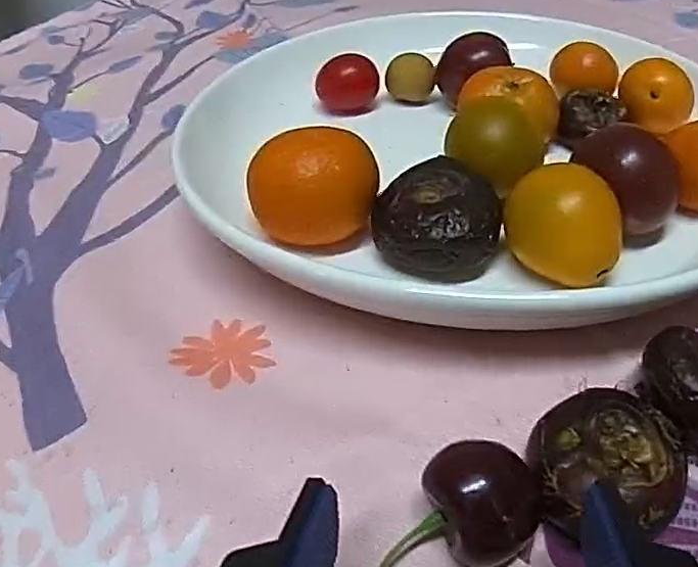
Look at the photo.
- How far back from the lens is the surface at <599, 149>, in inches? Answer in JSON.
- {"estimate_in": 7.8}
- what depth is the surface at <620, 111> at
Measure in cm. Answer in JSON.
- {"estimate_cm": 25.2}
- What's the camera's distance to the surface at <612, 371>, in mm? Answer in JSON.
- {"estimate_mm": 174}
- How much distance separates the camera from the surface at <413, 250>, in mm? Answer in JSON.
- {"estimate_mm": 197}
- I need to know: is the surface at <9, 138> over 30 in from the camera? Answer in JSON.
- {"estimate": false}
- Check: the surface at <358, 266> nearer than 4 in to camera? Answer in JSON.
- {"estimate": false}
